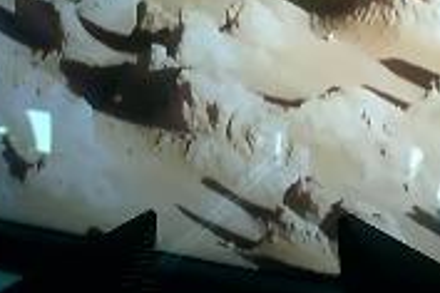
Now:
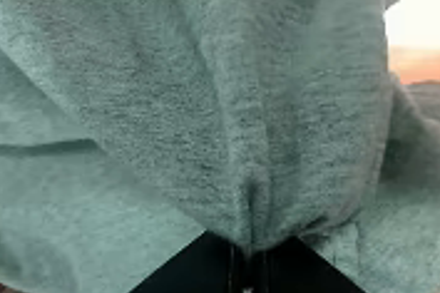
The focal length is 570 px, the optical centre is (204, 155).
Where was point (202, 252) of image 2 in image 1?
on the gripper
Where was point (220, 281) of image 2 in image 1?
on the gripper
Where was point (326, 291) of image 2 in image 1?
on the gripper
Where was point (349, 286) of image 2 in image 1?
on the gripper
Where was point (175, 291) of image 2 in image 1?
on the gripper
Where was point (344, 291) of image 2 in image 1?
on the gripper
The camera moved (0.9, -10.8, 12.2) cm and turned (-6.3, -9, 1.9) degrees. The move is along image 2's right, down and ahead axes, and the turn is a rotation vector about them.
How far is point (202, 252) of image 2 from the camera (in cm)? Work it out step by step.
In image 1: it moves with the camera, so can't triangulate
Depth by eye ≈ 13.1 cm
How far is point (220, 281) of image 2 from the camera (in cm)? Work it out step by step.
In image 1: it moves with the camera, so can't triangulate
Depth by eye ≈ 11.6 cm
